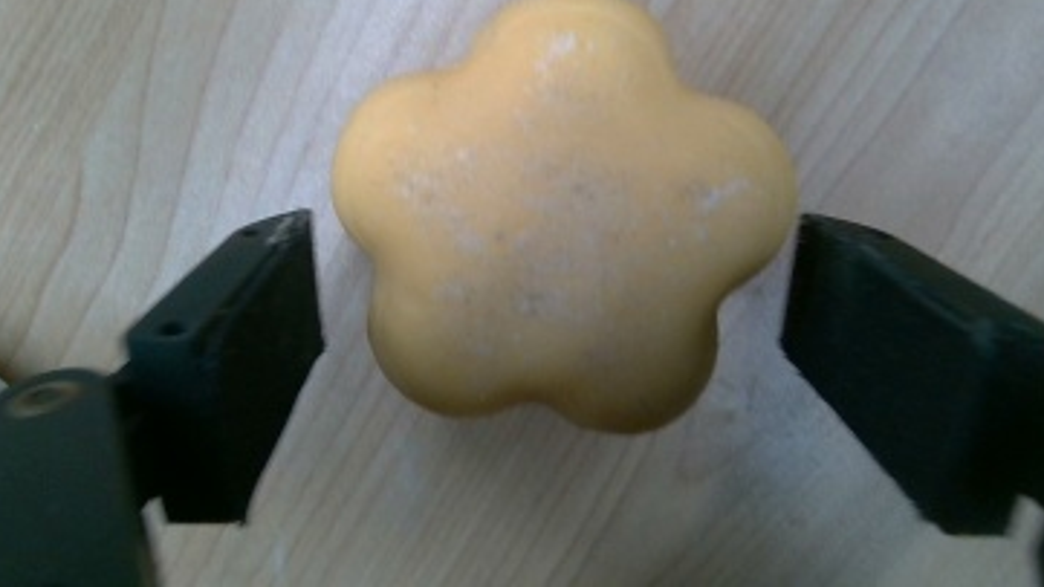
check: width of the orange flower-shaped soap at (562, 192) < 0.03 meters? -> No
